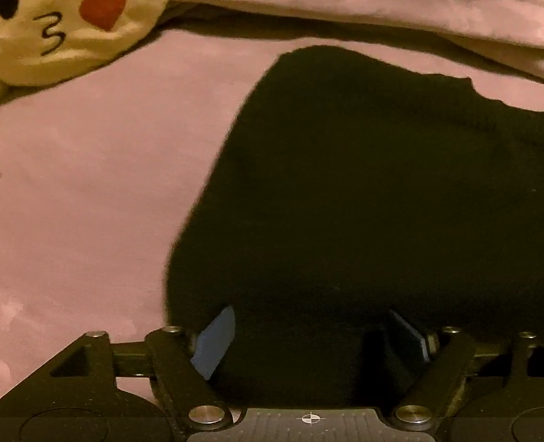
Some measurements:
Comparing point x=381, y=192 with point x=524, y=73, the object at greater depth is point x=524, y=73.
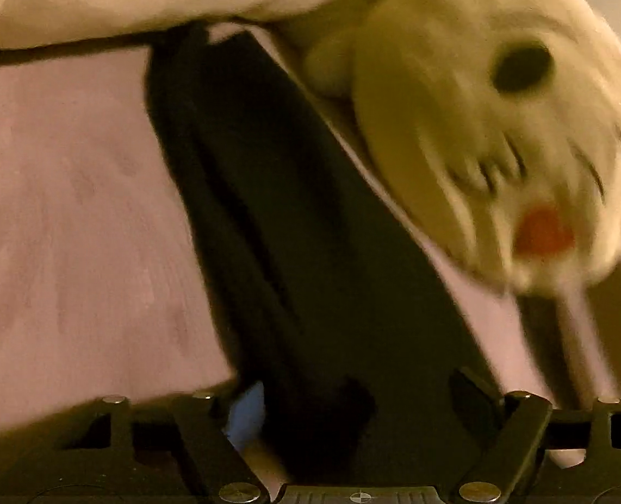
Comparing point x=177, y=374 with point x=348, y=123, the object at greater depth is point x=348, y=123.
